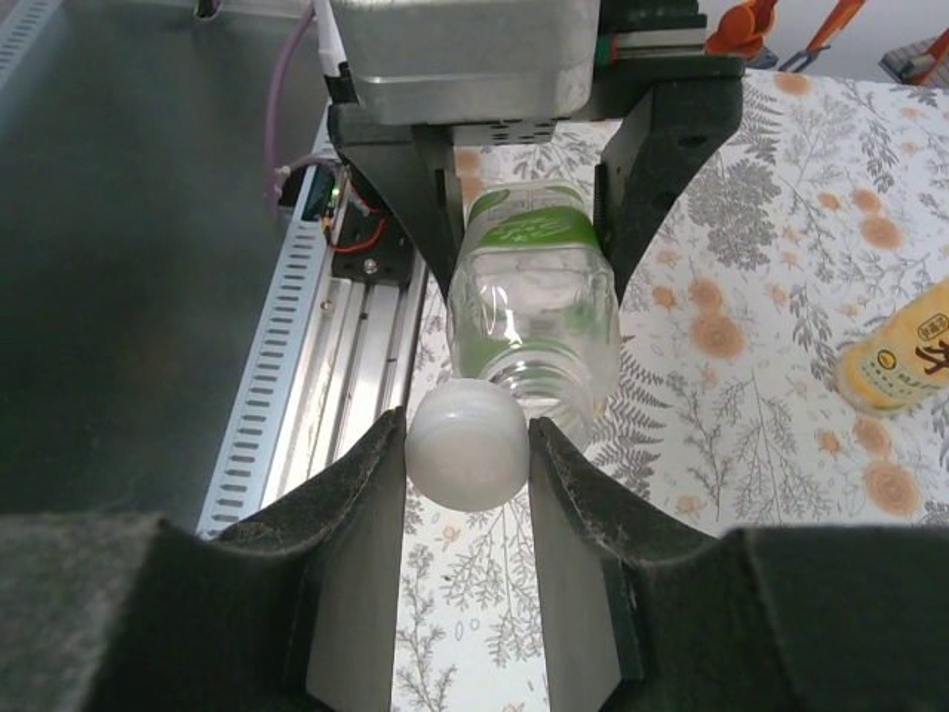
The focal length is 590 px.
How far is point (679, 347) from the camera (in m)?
0.496
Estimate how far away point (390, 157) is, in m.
0.155
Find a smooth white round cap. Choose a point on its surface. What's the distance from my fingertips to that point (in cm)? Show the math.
Where the fingertips would meet: pixel (470, 428), depth ~ 14.9 cm
Smooth white round cap: pixel (466, 444), depth ~ 13.5 cm
Ahead = object depth - fingertip depth = 13.5 - 14.9 = -1.4 cm
Right of the fingertips ~ -0.1 cm
Down from the fingertips ~ 0.2 cm
Straight-line distance = sqrt(ahead**2 + right**2 + down**2) = sqrt((-1.4)**2 + (-0.1)**2 + 0.2**2) = 1.4 cm
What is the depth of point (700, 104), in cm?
14.1
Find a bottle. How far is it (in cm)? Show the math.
Location: (531, 295)
Edge pixels: (447, 329), (618, 376)
Span in pixels = sqrt((618 - 447)**2 + (376 - 329)**2) = 177 px
Actual span ~ 5.7 cm
Depth = focal length * actual span / span in pixels = 590 * 5.7 / 177 = 19.0 cm
